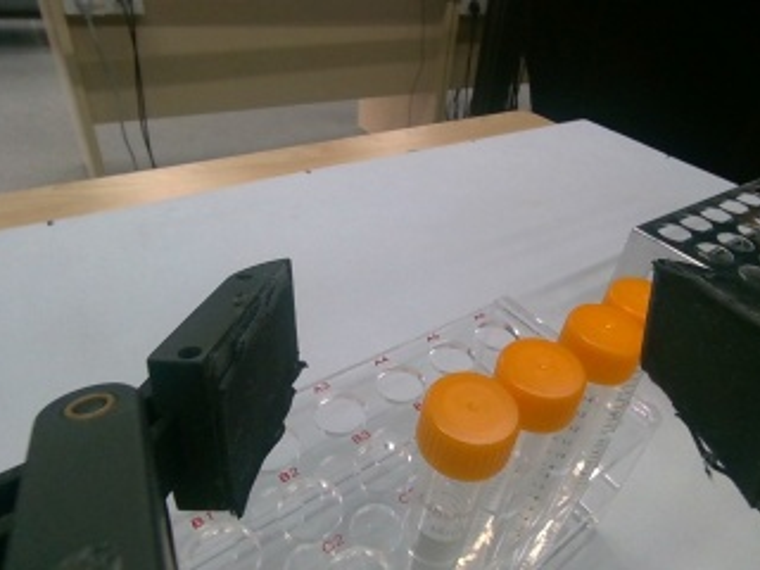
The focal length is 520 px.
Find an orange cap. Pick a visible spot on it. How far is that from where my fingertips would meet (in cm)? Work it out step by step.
Where the fingertips would meet: pixel (463, 294), depth: about 11.2 cm
Orange cap: pixel (469, 419), depth: about 10.4 cm
Forward = object depth - fingertip depth = 10.4 - 11.2 = -0.8 cm
Right of the fingertips: about 0.1 cm
Down from the fingertips: about 2.5 cm
Total distance = sqrt(forward^2 + right^2 + down^2) = sqrt((-0.8)^2 + 0.1^2 + 2.5^2) = 2.6 cm
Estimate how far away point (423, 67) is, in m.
1.81
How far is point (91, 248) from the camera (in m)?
0.34
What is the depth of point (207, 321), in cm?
7.4
